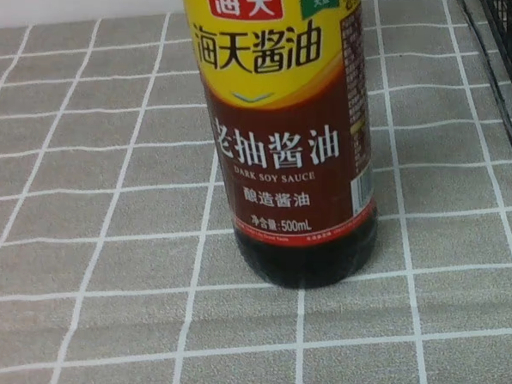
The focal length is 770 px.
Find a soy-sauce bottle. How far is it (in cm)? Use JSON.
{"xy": [288, 111], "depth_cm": 28.1}
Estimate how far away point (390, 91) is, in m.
0.48
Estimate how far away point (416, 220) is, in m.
0.39
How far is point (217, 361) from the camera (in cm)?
32.8
